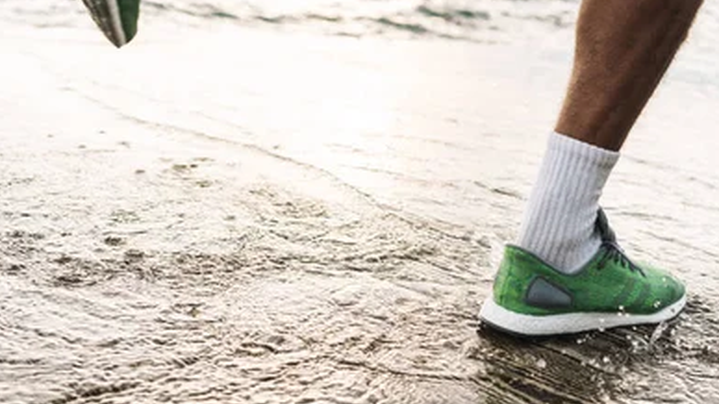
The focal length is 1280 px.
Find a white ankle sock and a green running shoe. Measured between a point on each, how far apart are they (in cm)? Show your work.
White ankle sock: at (566, 204), depth: about 174.3 cm
Green running shoe: at (579, 293), depth: about 175.4 cm
Offset across the image: about 12.3 cm
Depth offset = 175.4 - 174.3 = 1.1 cm
Total distance = sqrt(offset across the image^2 + depth offset^2) = sqrt(12.3^2 + 1.1^2) = 12.3 cm
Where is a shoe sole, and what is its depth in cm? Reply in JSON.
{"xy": [567, 319], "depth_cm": 174.5}
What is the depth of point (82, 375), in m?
1.417
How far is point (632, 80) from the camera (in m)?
1.706
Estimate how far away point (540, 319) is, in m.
1.711
